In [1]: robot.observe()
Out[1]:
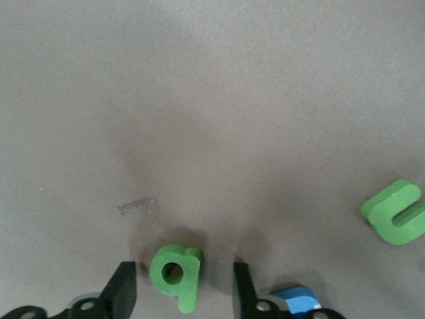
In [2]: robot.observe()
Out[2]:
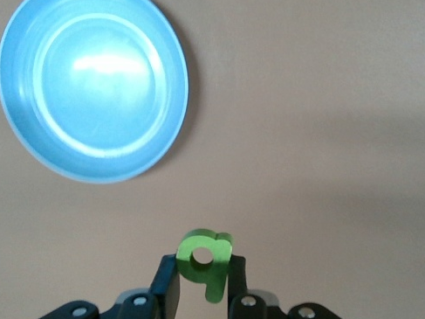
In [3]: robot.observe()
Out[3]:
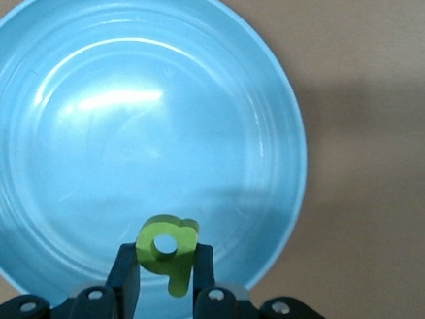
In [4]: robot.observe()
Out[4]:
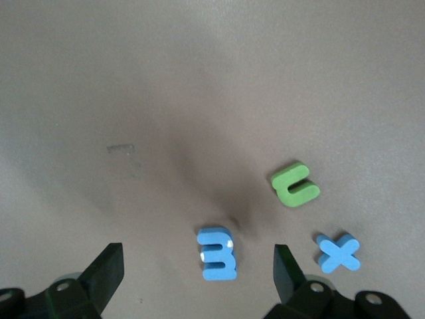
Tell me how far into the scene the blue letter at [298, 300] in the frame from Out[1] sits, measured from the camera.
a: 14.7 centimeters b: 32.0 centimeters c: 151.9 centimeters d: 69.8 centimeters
a
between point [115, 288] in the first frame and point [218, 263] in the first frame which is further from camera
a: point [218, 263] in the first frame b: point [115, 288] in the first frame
a
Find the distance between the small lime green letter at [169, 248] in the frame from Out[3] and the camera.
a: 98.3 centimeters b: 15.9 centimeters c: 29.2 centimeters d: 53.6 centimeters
b
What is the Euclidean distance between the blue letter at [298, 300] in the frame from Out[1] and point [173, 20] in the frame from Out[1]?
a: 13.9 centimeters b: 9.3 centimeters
a
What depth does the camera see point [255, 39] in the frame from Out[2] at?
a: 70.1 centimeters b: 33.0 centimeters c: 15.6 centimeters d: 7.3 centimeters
b
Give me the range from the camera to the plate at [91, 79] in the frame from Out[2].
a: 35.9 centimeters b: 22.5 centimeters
a
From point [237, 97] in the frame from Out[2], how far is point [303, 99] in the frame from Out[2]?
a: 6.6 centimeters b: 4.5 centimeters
a
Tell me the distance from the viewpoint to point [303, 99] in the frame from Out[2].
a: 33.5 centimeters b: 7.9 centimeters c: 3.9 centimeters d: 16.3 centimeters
a
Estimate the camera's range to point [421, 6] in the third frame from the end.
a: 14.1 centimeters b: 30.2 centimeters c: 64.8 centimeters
b
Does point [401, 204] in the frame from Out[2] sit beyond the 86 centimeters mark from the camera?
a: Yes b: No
b
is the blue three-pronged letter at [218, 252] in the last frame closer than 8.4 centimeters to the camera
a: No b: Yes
a
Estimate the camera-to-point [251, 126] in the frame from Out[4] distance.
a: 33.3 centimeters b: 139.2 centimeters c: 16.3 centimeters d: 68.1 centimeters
c
